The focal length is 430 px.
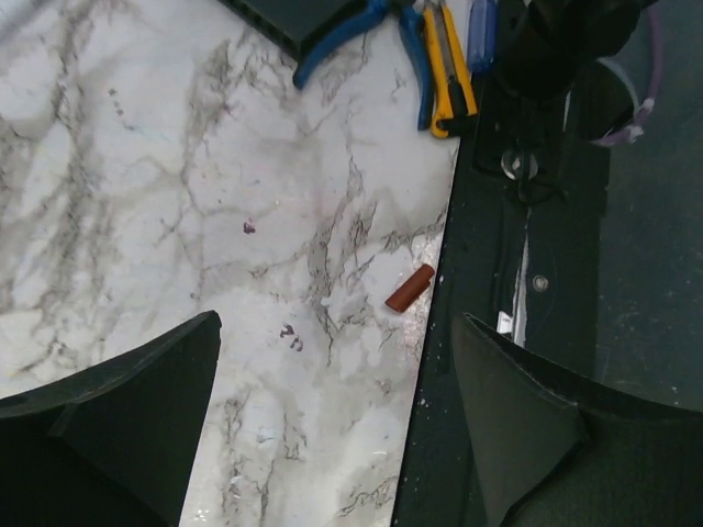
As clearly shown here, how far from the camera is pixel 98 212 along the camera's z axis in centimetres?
29.9

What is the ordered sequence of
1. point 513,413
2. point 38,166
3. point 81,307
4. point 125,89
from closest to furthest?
1. point 513,413
2. point 81,307
3. point 38,166
4. point 125,89

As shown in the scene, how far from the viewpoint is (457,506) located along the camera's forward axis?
26.9 cm

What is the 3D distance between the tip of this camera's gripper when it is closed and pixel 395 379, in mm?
154

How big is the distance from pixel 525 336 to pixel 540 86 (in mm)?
198

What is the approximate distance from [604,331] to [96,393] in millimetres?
331

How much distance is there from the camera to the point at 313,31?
1.106 ft

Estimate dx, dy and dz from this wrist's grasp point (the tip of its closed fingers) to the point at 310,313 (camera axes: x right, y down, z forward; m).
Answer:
(-0.024, 0.012, 0.146)

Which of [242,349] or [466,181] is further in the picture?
[466,181]

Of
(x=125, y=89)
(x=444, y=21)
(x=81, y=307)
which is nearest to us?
(x=81, y=307)

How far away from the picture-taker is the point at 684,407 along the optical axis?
304mm

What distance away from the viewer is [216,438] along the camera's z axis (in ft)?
0.871

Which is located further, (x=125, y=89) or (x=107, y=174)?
(x=125, y=89)

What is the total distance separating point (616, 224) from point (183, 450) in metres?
0.351

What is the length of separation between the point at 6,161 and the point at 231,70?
0.175 meters

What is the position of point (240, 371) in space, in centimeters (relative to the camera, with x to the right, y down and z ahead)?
(-7.5, 6.7, 27.9)

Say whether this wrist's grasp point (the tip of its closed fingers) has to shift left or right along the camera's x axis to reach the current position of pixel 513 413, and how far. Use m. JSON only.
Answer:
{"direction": "right", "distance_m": 0.042}

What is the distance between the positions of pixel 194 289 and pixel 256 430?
102 millimetres

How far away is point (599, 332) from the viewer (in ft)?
1.027

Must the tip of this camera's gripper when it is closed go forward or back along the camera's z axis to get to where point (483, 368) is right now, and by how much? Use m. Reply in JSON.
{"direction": "back", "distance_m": 0.033}

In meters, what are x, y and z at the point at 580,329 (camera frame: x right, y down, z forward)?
(0.164, 0.045, 0.312)

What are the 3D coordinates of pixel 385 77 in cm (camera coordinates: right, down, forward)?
(2.5, -16.1, 36.0)

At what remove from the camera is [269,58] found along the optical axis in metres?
0.353

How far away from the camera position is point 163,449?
0.104 m

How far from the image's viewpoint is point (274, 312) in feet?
0.960

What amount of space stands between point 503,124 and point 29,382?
15.15 inches
